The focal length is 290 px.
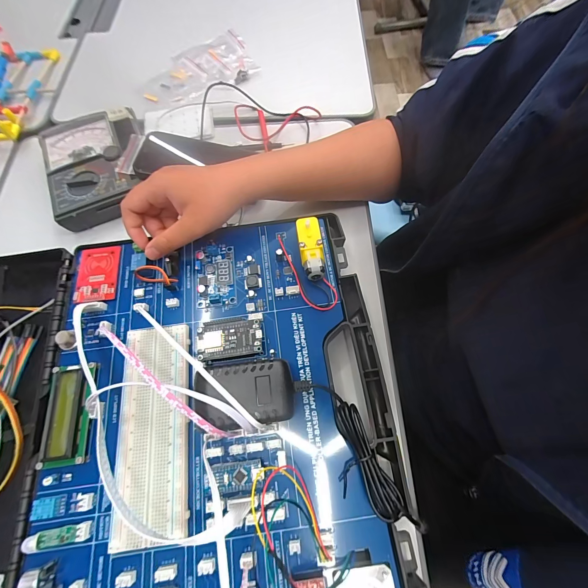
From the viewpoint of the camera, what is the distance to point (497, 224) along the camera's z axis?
0.639ft

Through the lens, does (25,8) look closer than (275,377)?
No

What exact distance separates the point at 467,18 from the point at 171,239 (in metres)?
1.414

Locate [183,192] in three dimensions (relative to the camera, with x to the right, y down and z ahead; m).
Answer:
(-0.100, -0.091, 0.264)

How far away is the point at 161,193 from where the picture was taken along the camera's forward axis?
266 millimetres

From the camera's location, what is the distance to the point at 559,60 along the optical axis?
6.41 inches

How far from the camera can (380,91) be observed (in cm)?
123.2

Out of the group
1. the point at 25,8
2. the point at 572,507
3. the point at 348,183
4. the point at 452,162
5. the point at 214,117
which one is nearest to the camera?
the point at 572,507

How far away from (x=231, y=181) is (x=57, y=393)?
0.778 ft

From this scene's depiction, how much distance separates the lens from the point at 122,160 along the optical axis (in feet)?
1.190

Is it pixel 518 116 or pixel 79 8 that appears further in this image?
pixel 79 8

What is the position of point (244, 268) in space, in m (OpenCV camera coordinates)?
(-0.051, -0.027, 0.305)

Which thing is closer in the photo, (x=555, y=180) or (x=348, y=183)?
(x=555, y=180)

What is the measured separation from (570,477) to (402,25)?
1812mm

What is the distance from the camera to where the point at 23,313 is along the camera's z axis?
0.305m

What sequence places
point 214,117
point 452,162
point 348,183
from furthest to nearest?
point 214,117 → point 348,183 → point 452,162

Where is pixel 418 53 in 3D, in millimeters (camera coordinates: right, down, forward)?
(523, -1014, 1237)

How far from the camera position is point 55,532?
0.708 feet

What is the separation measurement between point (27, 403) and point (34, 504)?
9.5 cm

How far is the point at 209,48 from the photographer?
1.552 ft

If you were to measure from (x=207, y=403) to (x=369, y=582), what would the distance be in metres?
0.172

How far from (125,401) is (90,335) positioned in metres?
0.080

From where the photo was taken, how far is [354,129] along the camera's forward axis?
0.329m
